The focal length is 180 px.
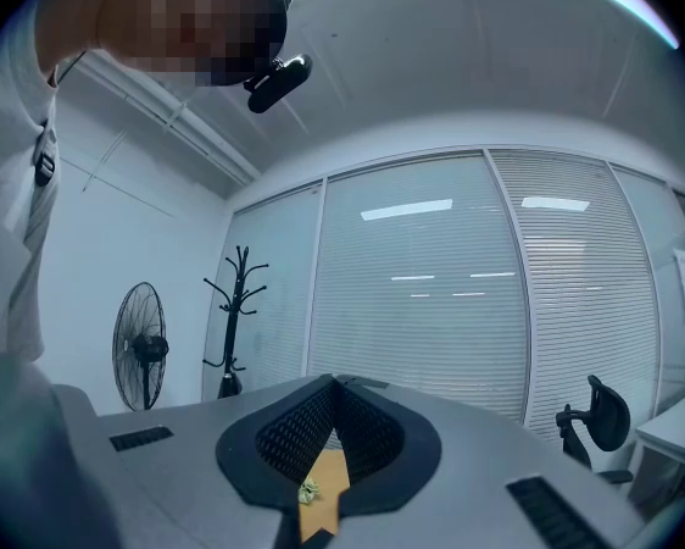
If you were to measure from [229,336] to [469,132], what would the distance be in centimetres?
195.3

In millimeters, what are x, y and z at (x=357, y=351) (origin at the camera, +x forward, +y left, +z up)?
(833, -74, -370)

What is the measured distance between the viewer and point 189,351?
1175 mm

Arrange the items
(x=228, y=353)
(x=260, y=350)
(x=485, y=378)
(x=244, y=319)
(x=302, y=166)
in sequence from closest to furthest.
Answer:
(x=485, y=378) → (x=228, y=353) → (x=260, y=350) → (x=244, y=319) → (x=302, y=166)

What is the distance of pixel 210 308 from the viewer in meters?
1.41

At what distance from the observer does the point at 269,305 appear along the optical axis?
3.680 feet

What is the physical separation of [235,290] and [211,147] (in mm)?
1380

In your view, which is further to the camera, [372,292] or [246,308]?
[246,308]

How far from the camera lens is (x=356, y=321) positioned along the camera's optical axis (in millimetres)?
882

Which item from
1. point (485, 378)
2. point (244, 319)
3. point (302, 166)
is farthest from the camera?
point (302, 166)

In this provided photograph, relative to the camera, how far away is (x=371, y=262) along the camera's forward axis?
37.12 inches

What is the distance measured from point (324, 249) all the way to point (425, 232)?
567 millimetres

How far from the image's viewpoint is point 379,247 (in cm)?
95.1

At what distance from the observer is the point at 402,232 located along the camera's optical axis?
3.027ft

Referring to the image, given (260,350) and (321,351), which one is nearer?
(321,351)

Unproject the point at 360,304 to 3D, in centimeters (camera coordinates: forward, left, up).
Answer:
(90.1, -8.8, -14.8)

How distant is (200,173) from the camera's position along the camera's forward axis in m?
1.48

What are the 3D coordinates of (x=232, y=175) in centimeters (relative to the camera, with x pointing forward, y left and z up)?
(152.4, 107.4, 98.9)

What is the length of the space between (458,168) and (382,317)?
3.141 ft

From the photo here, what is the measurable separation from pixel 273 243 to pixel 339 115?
55.39 inches

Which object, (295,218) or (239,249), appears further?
(295,218)

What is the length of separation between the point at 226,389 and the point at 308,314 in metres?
0.65

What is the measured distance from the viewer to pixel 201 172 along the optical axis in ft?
4.91
